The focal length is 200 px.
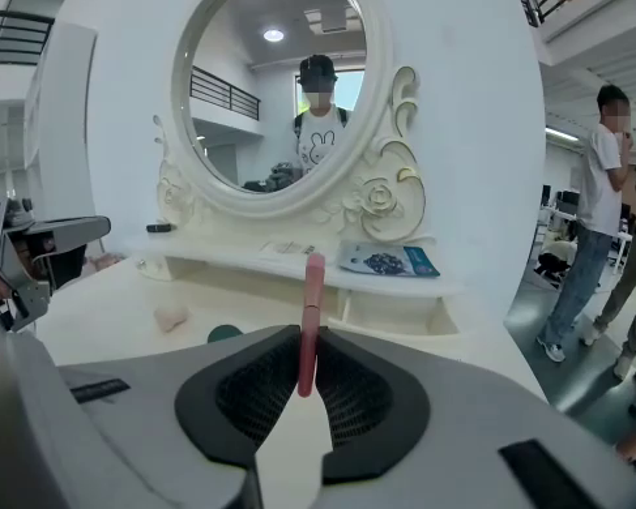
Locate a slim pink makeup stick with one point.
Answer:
(312, 299)

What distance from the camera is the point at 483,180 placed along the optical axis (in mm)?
304

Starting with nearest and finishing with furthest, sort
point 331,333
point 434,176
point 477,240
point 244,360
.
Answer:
1. point 244,360
2. point 331,333
3. point 434,176
4. point 477,240

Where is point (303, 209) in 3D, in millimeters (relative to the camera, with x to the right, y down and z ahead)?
(-27, -85, 364)

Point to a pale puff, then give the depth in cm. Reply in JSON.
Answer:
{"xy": [169, 319], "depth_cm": 26.8}

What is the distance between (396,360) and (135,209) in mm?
839

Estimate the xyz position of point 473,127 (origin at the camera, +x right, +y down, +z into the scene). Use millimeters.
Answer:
(296, -226, 268)

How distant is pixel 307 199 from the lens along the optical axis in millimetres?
347

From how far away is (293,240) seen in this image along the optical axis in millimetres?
383

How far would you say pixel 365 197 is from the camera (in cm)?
32.3

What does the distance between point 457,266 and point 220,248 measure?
1.614 ft

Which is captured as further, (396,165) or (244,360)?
(396,165)

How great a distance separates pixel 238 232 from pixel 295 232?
143 millimetres

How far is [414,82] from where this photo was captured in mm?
235

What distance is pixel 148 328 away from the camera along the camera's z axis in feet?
0.876

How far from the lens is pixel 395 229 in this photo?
34.2 cm

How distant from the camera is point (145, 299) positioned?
0.331 meters

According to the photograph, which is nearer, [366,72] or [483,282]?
[366,72]

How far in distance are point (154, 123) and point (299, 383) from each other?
0.638 metres
